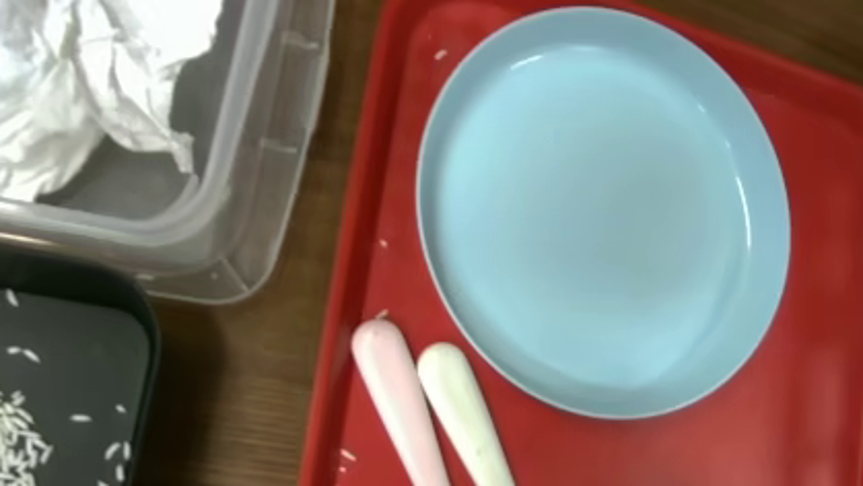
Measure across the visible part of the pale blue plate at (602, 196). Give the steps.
Real size ≈ 18.5 cm
Opposite edges: (604, 11), (604, 417)
Size in pixels = 417 - 11 = 406 px
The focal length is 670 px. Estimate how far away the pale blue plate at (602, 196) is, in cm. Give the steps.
Depth = focal length · real size / size in pixels = 670 · 18.5 / 406 = 30.5 cm
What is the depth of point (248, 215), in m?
0.262
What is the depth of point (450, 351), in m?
0.281
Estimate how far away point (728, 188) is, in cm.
33.4
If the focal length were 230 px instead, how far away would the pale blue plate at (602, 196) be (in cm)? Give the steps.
Depth = focal length · real size / size in pixels = 230 · 18.5 / 406 = 10.5 cm
